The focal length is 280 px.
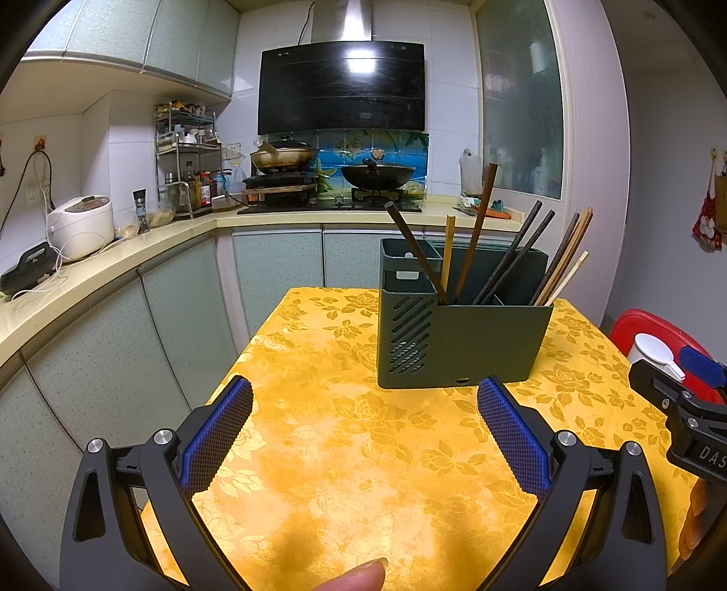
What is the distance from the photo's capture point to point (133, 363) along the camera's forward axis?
0.547m

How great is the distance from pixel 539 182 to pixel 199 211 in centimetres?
141.8

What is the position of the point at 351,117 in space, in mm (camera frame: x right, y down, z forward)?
(-57, -891, 1143)

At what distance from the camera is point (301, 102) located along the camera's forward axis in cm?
110.2

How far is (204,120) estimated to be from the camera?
1.090 m

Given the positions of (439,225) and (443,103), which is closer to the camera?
(439,225)

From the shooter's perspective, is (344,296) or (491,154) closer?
(344,296)

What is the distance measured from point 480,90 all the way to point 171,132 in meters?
1.571

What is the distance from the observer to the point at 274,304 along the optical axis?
43.51 inches

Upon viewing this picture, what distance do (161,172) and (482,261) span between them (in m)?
1.404

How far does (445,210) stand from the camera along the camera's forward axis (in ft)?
3.569

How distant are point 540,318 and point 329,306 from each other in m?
0.365

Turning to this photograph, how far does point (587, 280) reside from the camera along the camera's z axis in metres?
0.716

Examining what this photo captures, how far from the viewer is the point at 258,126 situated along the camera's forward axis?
115.1cm

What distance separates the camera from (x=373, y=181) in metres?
1.047

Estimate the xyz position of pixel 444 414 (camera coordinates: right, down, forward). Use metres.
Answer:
(0.089, 0.125, 0.281)

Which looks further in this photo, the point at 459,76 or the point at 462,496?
the point at 459,76

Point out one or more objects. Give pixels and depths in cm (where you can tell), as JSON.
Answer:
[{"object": "dark green utensil holder", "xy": [464, 341], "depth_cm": 29.1}, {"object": "stove", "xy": [327, 205], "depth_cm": 106.7}, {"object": "yellow flowered cloth", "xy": [364, 455], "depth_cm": 23.7}, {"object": "rice cooker", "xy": [82, 225]}, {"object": "kitchen counter", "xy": [113, 268]}]
